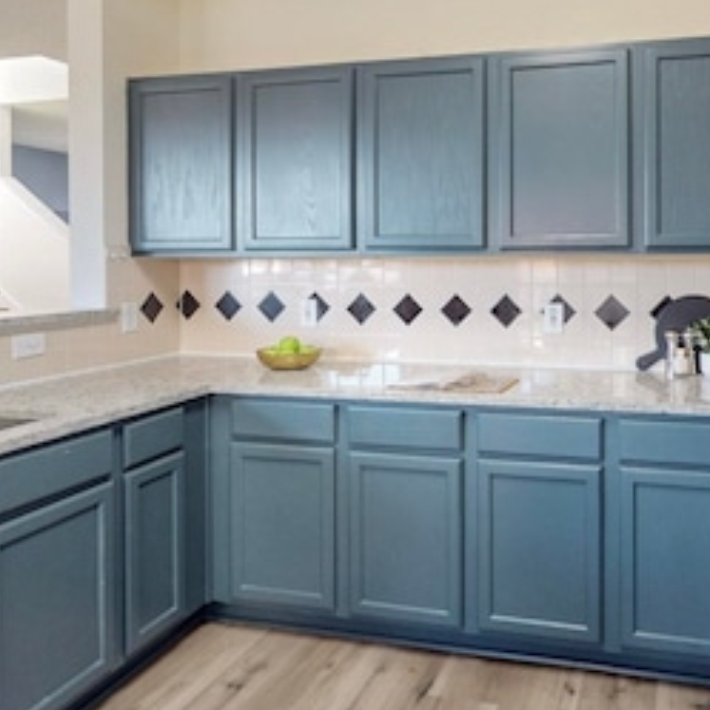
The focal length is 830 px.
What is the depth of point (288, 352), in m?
3.24
